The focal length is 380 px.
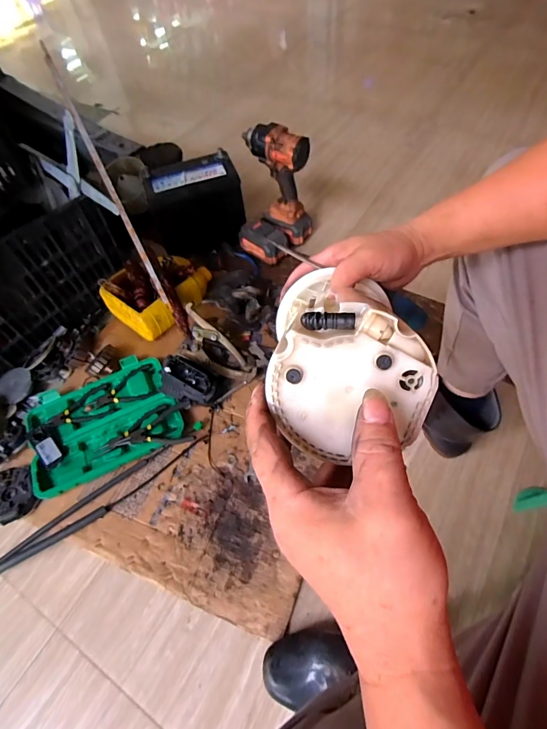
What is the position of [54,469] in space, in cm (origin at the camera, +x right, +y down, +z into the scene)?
(-43.7, 20.9, 76.4)

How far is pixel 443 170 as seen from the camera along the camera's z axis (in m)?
1.270

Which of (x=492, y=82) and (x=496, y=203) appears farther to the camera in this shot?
(x=492, y=82)

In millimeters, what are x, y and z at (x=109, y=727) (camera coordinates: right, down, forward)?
(-248, 547, 578)

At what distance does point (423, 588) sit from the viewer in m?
0.156

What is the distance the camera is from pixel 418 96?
1.545m

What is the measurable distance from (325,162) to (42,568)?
1346 mm

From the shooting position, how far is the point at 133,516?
71.8cm

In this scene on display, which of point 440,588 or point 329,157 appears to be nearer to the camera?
point 440,588

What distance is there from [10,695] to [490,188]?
0.970 meters

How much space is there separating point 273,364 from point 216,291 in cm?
78.9

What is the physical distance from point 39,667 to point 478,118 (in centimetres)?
201.9

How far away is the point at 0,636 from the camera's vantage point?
658 mm

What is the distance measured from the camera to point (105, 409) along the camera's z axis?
32.61 inches

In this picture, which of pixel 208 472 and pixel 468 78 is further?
pixel 468 78

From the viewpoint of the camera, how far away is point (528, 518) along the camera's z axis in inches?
26.16

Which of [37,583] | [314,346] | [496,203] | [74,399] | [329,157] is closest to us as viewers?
[314,346]

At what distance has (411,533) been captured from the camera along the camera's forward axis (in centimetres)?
16.0

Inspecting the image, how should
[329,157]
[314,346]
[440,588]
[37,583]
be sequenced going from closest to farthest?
[440,588] → [314,346] → [37,583] → [329,157]

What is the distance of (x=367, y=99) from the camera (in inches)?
59.52

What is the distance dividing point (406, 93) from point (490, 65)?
0.480 m

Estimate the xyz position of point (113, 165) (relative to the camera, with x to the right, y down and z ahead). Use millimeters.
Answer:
(-473, -589, 1133)

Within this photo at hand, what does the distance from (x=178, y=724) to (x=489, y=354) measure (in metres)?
0.698
